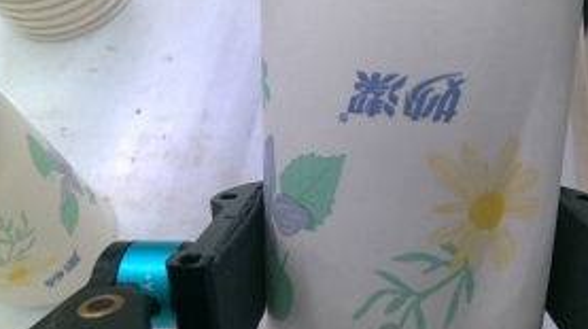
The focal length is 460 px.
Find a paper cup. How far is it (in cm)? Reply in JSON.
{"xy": [419, 45], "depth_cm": 6.1}
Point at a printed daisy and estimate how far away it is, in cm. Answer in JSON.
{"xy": [491, 187], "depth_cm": 6.9}
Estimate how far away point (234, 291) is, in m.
0.08
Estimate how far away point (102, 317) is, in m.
0.06
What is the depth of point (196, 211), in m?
0.20
